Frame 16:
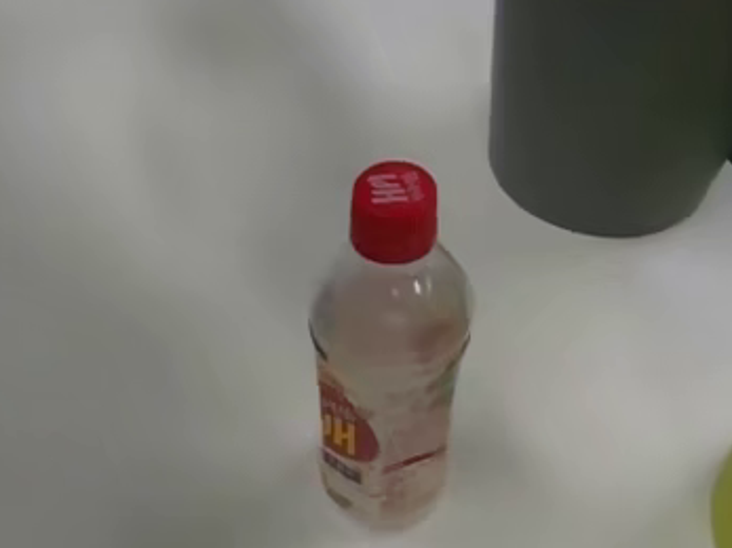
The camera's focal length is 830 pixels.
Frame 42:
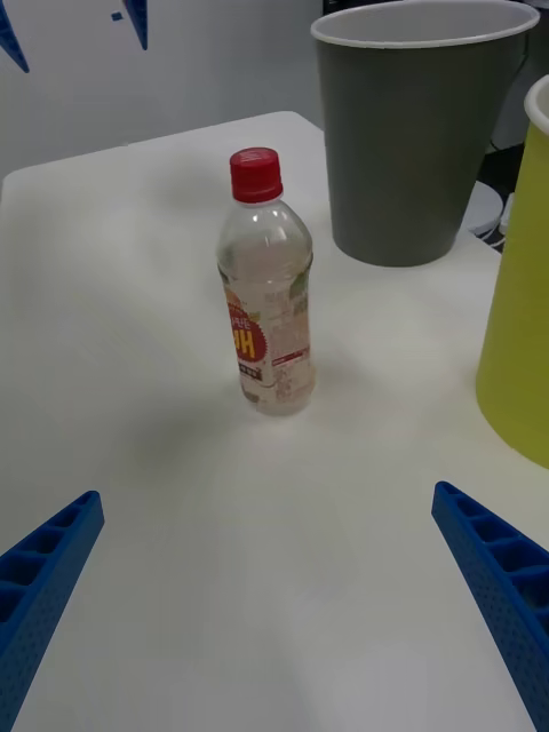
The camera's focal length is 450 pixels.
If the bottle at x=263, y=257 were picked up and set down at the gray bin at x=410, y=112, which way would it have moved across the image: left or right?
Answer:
Right.
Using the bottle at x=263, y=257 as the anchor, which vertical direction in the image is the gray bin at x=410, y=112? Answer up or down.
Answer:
Up.
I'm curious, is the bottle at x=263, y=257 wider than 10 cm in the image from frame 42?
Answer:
No.
